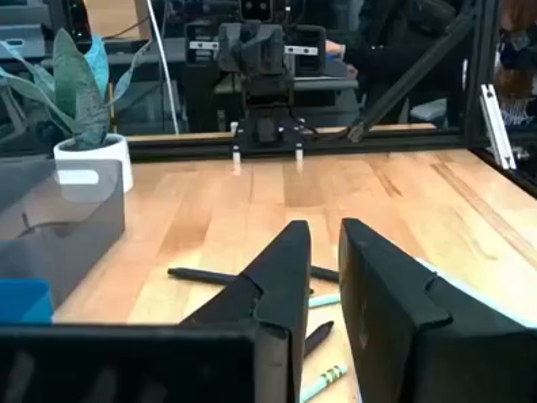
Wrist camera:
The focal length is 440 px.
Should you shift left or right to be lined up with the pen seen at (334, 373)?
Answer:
Pretty sure it's right.
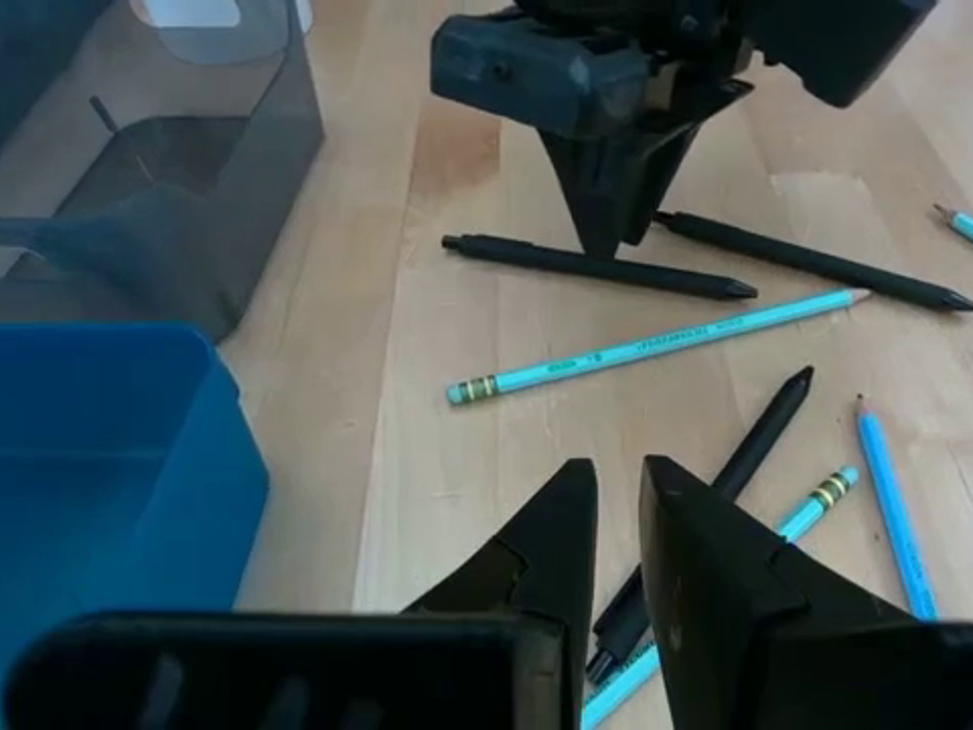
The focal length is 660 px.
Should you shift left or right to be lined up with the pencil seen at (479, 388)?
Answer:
Pretty sure it's left.
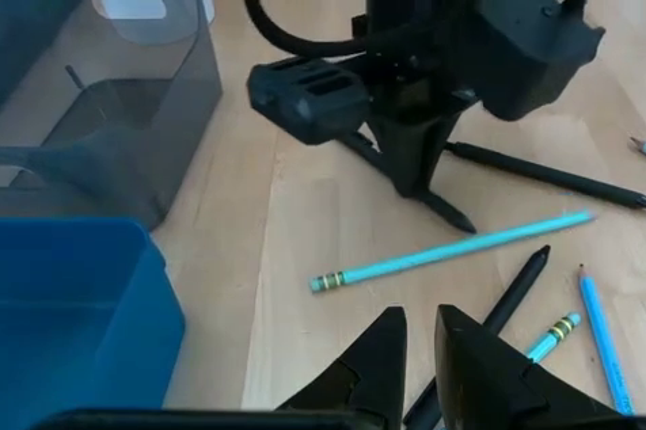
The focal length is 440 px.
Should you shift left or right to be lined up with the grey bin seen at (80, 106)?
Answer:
Pretty sure it's left.
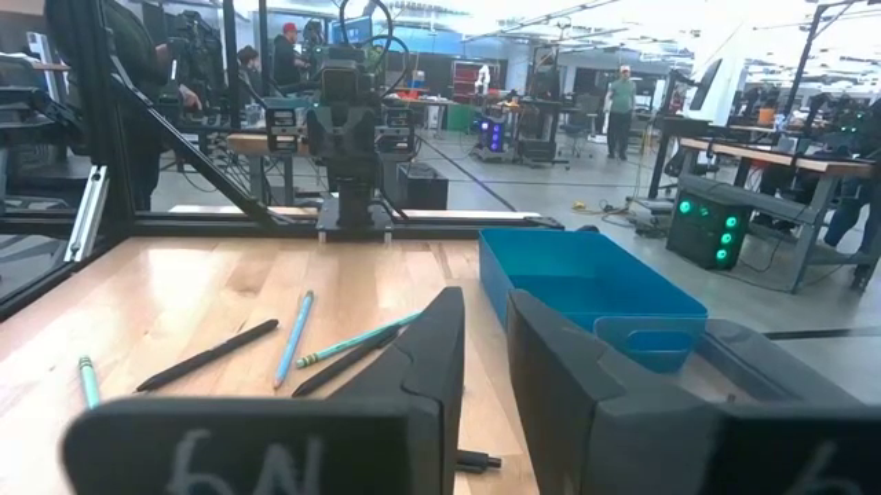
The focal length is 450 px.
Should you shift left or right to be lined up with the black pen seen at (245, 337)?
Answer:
Pretty sure it's left.
